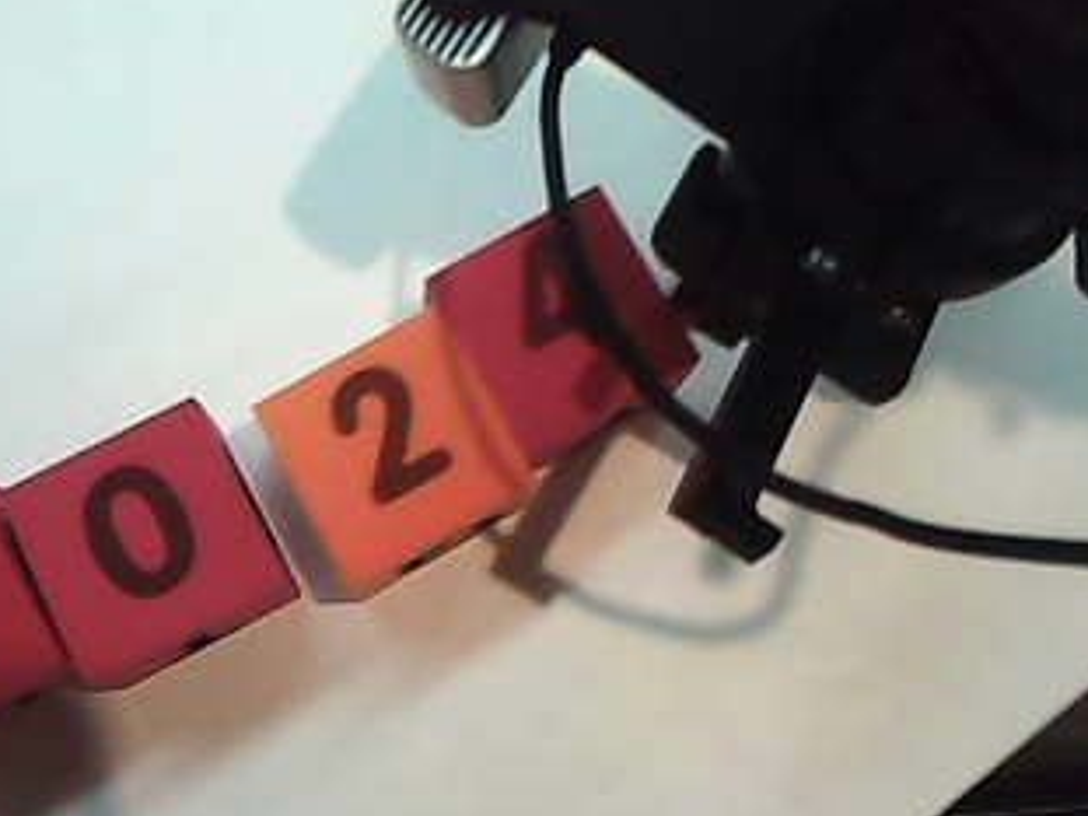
Suppose the arm on whichever side of the frame is closer handles the red block seen at (152, 555). Is that the right-side arm? no
In a left-right flipped copy of this picture, which side would the pinkish-red block seen at (509, 306) be on relative to the red block seen at (152, 555), right or left? left
